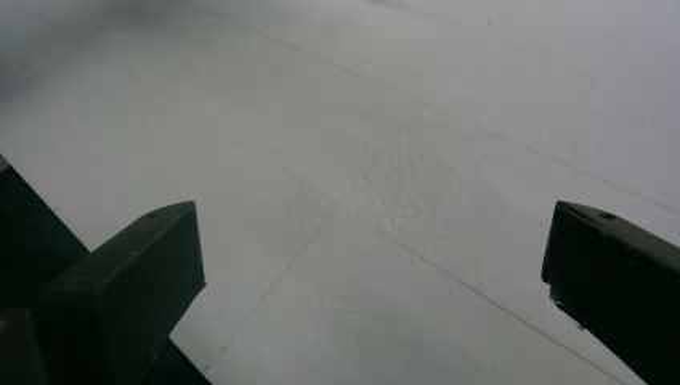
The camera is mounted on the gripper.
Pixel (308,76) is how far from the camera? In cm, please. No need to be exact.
approx. 26 centimeters
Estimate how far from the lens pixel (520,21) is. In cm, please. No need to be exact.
approx. 26 centimeters
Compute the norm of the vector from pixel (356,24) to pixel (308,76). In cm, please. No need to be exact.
approx. 7 centimeters
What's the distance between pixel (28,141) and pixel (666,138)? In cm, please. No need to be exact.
approx. 43 centimeters
